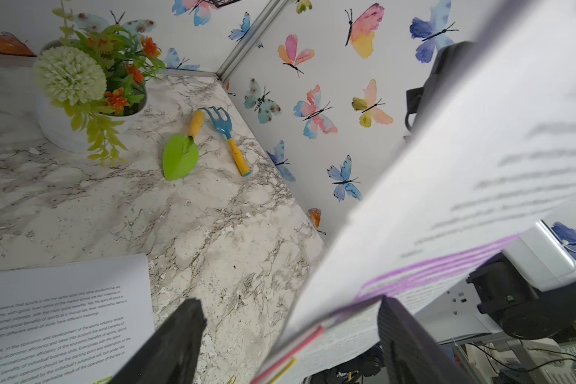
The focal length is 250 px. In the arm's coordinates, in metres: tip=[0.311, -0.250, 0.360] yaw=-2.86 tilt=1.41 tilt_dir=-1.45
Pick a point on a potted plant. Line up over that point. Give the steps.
Potted plant: at (94, 67)
Going straight down, the gripper lands: below the image
Gap right in the image ≈ -0.161 m
Gap up in the image ≈ 0.263 m
Image right, in the arm's axes = (cos(yaw), sin(yaw)) = (cos(-2.86), sin(-2.86)) = (-0.961, -0.278)
Image up, in the arm's axes = (-sin(yaw), cos(yaw)) = (0.278, -0.961)
Move = gap right × image right + gap up × image up = -0.161 × (-0.961, -0.278) + 0.263 × (0.278, -0.961) = (0.228, -0.208) m
Goal = tip + move = (0.311, -0.250) + (0.228, -0.208) = (0.539, -0.458) m
Distance to move = √(0.228² + (-0.208)²) = 0.309 m
Lined up before moving (within 0.02 m)? 0.309 ≥ 0.02, so no
